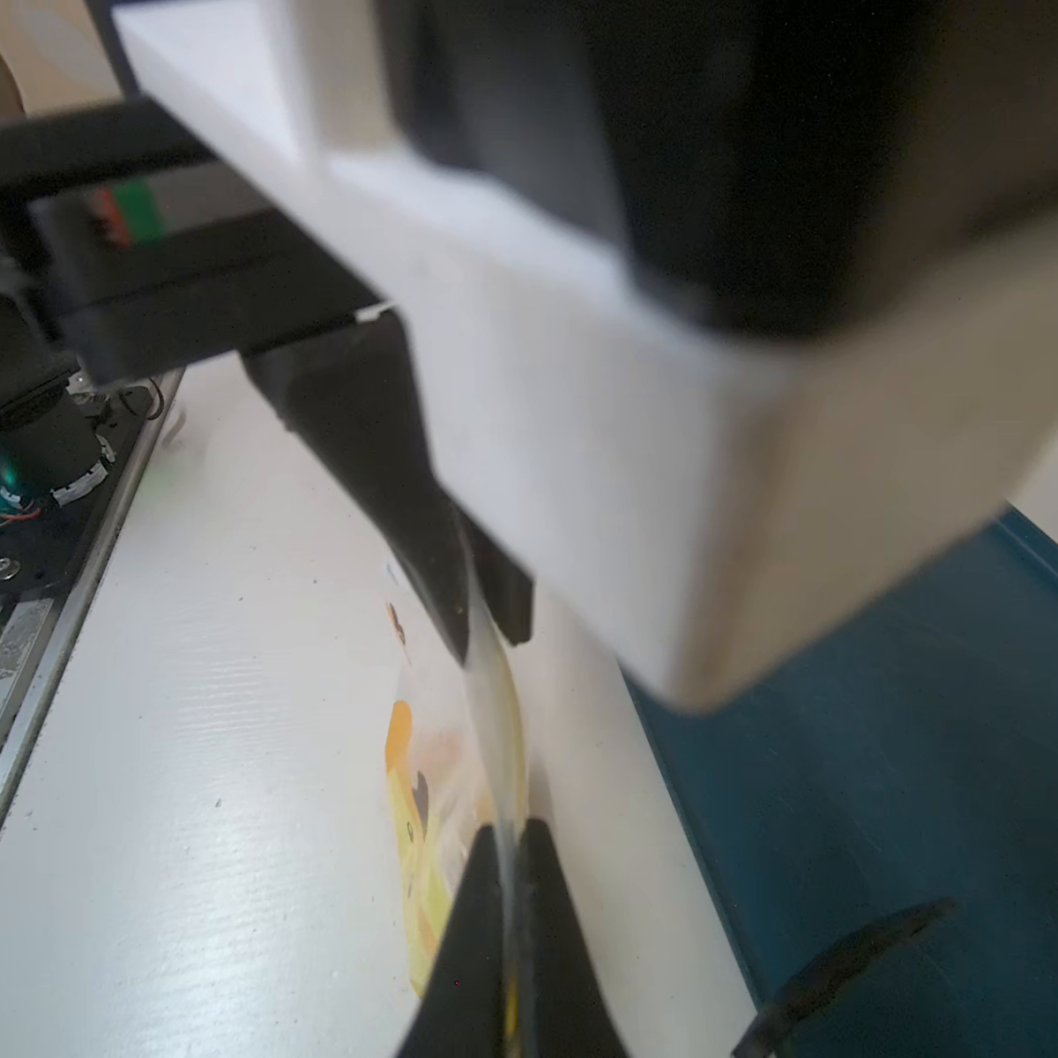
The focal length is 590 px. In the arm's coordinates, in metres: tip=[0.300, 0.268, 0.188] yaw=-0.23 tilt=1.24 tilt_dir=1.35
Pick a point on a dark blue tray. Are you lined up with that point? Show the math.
Dark blue tray: pixel (991, 751)
Where the gripper would land, going straight down: (514, 1018)
Offset right in the picture ≈ 0.218 m
Offset up in the picture ≈ 0.091 m
Picture right, in the arm's axes = (cos(yaw), sin(yaw)) = (cos(-0.23), sin(-0.23)) = (0.974, -0.228)
Picture up, in the arm's axes = (-sin(yaw), cos(yaw)) = (0.228, 0.974)
Move = offset right * picture right + offset up * picture up = 0.218 * (0.974, -0.228) + 0.091 * (0.228, 0.974) = (0.233, 0.039) m
New position = tip + move = (0.300, 0.268) + (0.233, 0.039) = (0.533, 0.307) m
Distance to move = sqrt(0.233^2 + 0.039^2) = 0.236 m
Lined up (within 0.02 m)? 0.236 >= 0.02, so no
